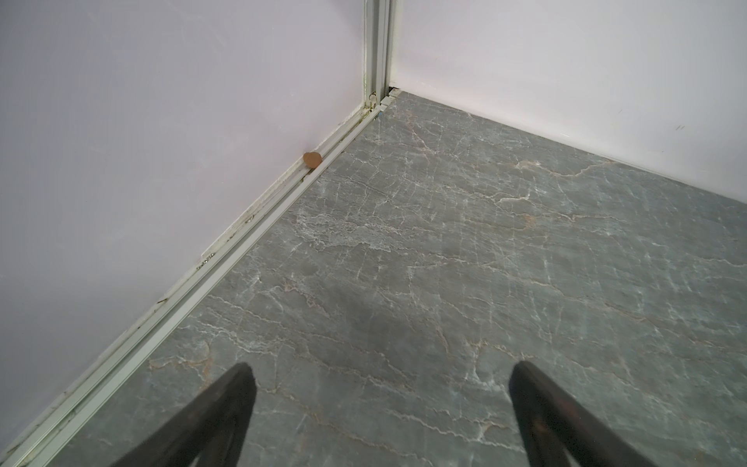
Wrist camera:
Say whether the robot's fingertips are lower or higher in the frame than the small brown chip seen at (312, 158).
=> lower
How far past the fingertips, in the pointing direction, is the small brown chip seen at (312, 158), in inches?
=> 11.7 inches
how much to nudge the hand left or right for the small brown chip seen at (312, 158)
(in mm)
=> left by 87 millimetres
